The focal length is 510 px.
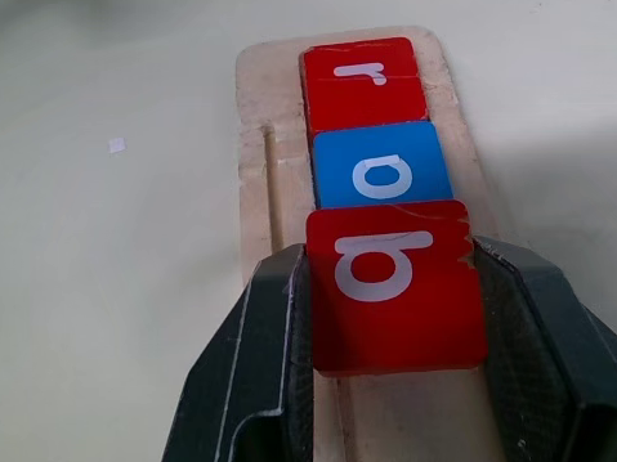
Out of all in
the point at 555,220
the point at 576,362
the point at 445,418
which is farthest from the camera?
the point at 555,220

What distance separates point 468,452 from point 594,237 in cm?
6.1

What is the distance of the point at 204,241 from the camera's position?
0.419 feet

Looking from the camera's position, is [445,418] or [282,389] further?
[445,418]

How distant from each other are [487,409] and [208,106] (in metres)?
0.109

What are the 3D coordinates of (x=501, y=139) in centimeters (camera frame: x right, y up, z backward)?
(5.2, 2.5, -13.5)

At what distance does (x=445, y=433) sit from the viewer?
0.096 meters

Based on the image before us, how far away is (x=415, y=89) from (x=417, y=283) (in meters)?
0.062

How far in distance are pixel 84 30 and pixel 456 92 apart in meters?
0.124

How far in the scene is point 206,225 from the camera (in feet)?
0.425

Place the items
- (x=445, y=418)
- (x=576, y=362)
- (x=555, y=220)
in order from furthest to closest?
(x=555, y=220), (x=445, y=418), (x=576, y=362)

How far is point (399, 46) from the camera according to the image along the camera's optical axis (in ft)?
0.479

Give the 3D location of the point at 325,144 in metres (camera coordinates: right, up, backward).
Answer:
(0.004, 0.022, -0.128)

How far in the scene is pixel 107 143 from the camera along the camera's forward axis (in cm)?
14.7

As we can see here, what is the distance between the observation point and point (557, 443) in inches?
2.42

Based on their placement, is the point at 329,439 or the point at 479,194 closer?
the point at 329,439

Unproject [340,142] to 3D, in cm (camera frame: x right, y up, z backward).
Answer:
(0.8, 2.2, -12.8)

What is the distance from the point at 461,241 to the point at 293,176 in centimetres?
4.8

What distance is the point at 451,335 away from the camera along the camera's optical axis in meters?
0.097

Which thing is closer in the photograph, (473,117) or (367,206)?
(367,206)

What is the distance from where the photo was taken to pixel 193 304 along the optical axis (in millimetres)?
119

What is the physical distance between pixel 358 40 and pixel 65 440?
5.16 inches

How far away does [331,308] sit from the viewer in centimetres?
10.3
